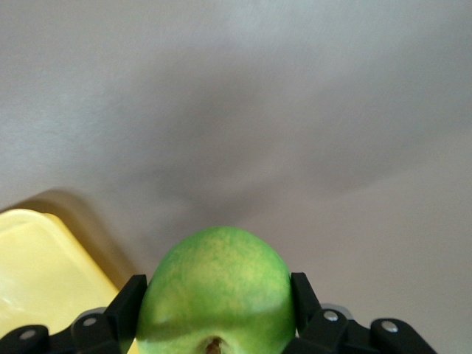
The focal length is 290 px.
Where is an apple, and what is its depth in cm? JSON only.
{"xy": [214, 268], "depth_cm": 12.7}
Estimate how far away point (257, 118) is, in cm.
25.2
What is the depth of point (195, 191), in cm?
28.7
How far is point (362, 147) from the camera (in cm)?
25.9
